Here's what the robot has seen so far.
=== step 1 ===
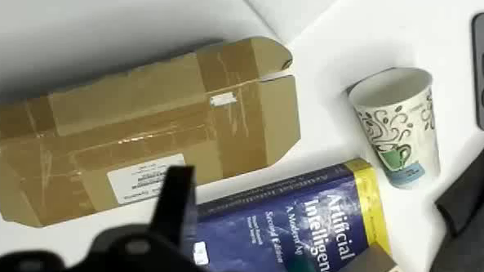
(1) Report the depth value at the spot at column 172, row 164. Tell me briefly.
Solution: 59.7 cm or so.
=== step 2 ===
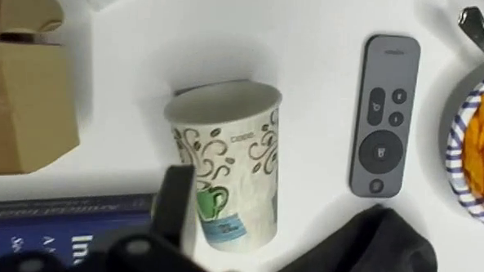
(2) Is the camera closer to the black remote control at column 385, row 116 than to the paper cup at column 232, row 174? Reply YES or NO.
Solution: NO.
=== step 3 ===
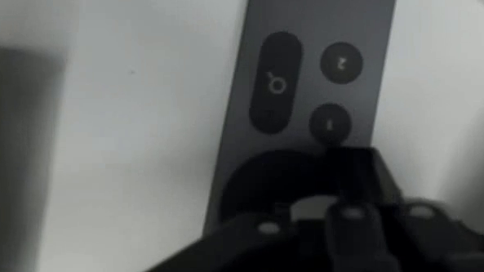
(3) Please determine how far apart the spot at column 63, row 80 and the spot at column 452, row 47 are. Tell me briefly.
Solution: Somewhere around 12.7 cm.
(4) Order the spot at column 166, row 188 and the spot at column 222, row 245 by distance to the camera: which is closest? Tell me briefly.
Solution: The spot at column 222, row 245 is closer.
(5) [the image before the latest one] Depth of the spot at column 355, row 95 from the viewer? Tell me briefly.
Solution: Close to 50.4 cm.
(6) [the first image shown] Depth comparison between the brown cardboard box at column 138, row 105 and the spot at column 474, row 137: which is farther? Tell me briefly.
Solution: The spot at column 474, row 137.
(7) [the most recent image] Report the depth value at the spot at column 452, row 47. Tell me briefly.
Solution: 19.4 cm or so.
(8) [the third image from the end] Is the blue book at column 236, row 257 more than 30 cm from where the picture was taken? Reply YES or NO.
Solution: YES.
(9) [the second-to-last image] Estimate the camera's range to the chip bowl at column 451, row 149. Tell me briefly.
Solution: Depth: 49.0 cm.
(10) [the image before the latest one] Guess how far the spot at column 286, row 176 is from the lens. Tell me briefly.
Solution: Roughly 51.5 cm.
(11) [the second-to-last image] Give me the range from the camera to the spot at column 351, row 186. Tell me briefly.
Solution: I'd say 52.0 cm.
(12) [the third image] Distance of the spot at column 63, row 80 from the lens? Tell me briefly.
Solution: That's 19.4 cm.
